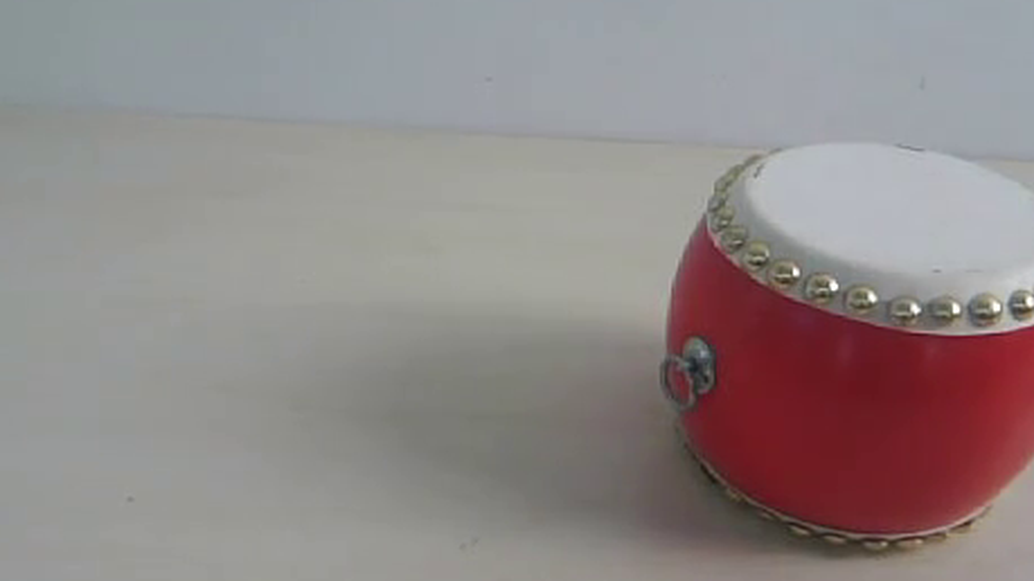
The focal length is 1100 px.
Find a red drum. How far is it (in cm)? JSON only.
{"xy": [875, 320], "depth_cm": 33.2}
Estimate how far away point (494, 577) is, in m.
0.374
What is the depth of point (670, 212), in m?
0.612
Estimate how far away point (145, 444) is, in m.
0.423
